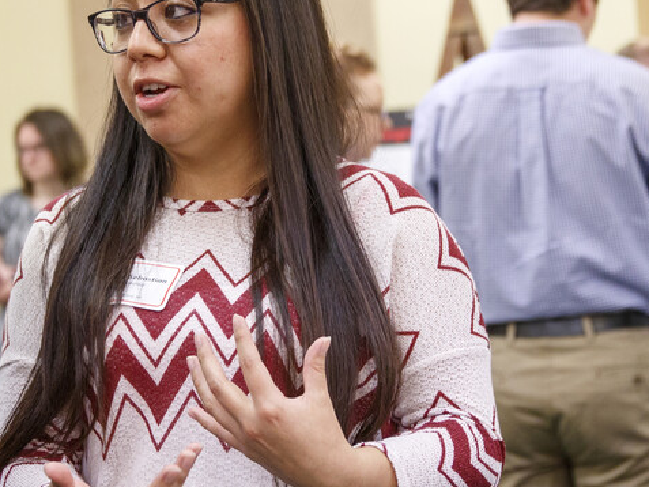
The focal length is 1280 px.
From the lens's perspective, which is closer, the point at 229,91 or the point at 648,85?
the point at 229,91

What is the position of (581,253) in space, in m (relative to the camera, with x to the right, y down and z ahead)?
(0.57, 0.02, 2.95)

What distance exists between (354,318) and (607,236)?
171 cm

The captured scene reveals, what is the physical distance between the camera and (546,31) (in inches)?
122

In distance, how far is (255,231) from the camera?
1.43 metres

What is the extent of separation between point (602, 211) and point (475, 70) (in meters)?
0.47

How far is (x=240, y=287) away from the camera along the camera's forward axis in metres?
1.39

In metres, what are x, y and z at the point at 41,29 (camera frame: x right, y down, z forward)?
(-1.39, -1.06, 6.19)

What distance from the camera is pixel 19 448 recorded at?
1.44 metres

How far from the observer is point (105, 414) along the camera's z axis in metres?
1.40

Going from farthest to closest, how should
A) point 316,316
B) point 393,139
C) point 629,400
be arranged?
point 393,139, point 629,400, point 316,316

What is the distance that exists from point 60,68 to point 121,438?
5049 millimetres

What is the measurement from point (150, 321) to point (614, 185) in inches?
71.3

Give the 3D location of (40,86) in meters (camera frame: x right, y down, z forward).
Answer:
(-1.40, -0.77, 6.19)

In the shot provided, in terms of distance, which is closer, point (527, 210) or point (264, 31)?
point (264, 31)

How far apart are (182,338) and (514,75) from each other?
1878mm

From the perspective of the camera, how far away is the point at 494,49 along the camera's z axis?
3.16 meters

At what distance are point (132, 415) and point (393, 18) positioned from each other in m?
4.75

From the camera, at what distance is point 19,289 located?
60.5 inches

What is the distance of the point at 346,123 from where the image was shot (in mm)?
1576

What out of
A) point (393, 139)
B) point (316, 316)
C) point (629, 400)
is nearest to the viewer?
point (316, 316)

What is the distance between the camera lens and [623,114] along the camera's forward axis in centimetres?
299
